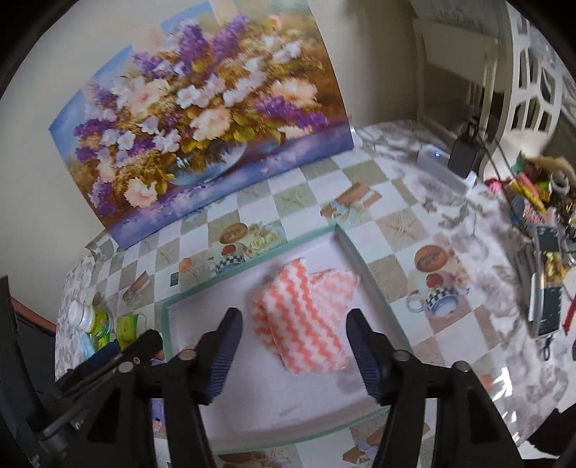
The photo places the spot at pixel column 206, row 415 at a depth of 224 mm.
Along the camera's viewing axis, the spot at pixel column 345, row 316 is 253 mm out.
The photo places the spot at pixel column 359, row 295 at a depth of 262 mm.
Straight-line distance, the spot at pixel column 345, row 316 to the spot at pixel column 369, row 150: 327 mm.
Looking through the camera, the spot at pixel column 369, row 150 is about 390 mm away.
